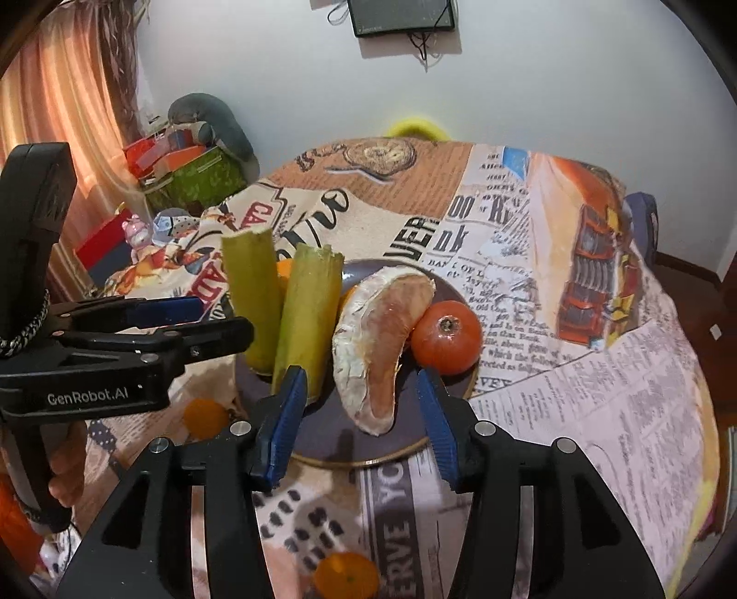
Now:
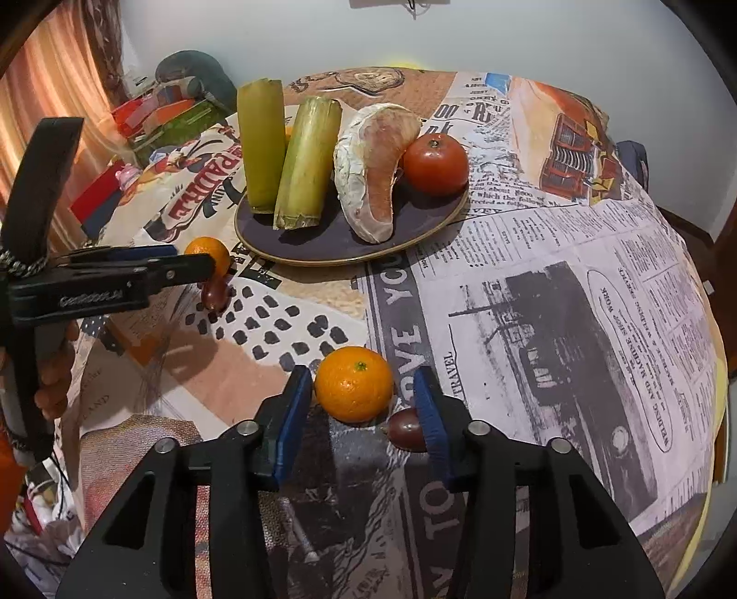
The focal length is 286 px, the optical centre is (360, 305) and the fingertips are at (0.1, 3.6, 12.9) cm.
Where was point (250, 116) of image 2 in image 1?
[239, 279]
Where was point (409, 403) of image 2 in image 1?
[392, 584]
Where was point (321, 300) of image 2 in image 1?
[320, 490]
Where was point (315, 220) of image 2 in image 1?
[314, 398]
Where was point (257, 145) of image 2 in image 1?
[249, 309]
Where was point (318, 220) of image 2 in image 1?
[317, 397]
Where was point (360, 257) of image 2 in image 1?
[358, 463]
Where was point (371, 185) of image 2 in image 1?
[372, 383]
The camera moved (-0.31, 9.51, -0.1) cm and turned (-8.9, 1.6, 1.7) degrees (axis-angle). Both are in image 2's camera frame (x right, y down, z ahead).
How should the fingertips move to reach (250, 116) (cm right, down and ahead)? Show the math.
Match in image 1: (239, 279)
Lens distortion: too large to triangulate
Estimated depth ~ 16.0 cm
Right of the camera ~ -7.8 cm
Down from the camera ~ -13.4 cm
From the fingertips = (right, down, depth) - fingertips = (-7.8, -13.4, 16.0) - (0.1, 3.6, 12.9) = (-7.9, -17.0, 3.1) cm
Between the fingers? no
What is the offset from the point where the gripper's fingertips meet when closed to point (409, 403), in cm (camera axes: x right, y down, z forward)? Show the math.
Match in image 1: (392, 584)
Lens distortion: too large to triangulate
Estimated depth ~ 12.8 cm
Right of the camera ~ 2.3 cm
Down from the camera ~ 4.6 cm
From the fingertips = (right, down, depth) - fingertips = (2.3, 4.6, 12.8) - (0.1, 3.6, 12.9) = (2.2, 1.0, -0.1) cm
Between the fingers? maybe
